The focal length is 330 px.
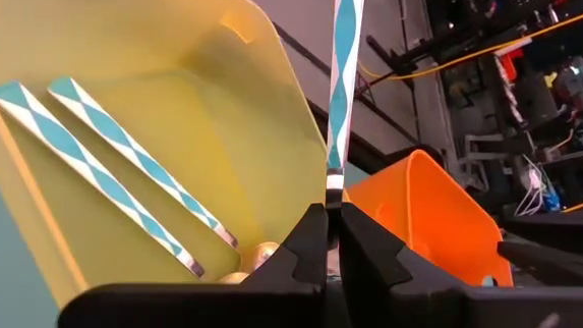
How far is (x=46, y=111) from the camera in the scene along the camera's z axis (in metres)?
0.14

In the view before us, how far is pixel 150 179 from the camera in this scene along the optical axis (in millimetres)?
168

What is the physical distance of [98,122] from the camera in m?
0.15

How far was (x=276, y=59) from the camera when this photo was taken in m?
0.18

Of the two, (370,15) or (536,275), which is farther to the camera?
(370,15)

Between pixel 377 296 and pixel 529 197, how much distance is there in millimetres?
2020

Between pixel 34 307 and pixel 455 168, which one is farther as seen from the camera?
pixel 455 168

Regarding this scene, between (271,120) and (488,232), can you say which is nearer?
(271,120)

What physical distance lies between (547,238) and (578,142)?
3389 mm

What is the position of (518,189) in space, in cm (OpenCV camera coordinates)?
(118.4, 13.5, 168.0)

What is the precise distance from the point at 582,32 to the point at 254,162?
3857 millimetres

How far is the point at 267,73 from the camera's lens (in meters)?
0.18

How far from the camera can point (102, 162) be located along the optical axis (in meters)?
0.15

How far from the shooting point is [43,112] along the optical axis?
0.447 ft

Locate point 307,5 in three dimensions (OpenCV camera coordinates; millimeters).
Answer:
(105, -1019, 2095)

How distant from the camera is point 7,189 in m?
0.13

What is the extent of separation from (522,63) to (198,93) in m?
2.62
